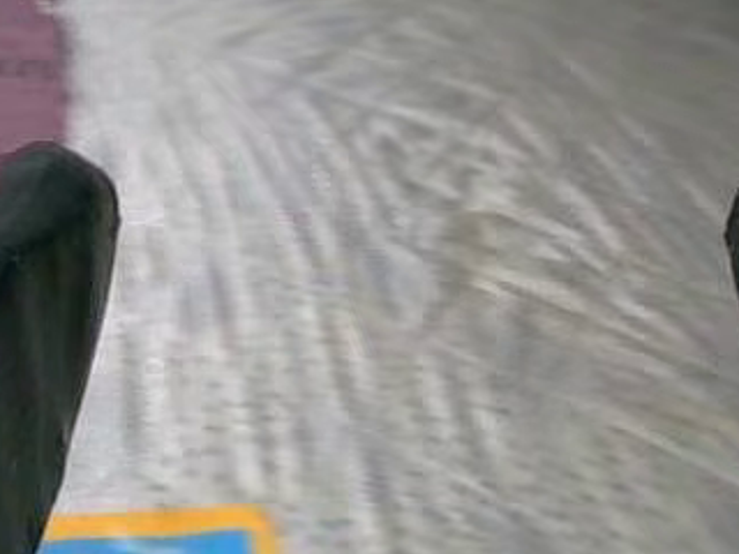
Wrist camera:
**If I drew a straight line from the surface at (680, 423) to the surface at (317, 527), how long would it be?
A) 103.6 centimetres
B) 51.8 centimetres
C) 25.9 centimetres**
C

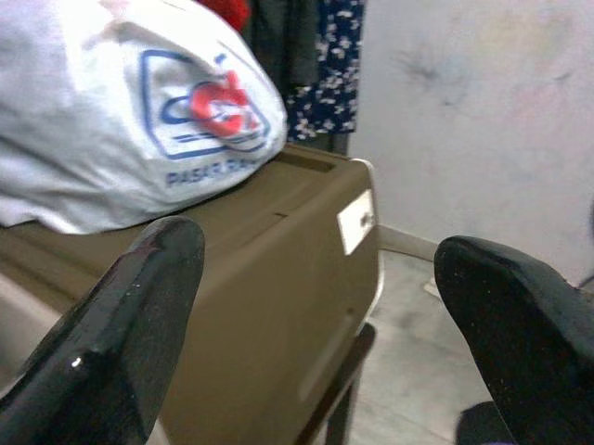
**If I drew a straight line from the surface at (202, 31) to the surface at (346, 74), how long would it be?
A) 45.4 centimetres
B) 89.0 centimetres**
B

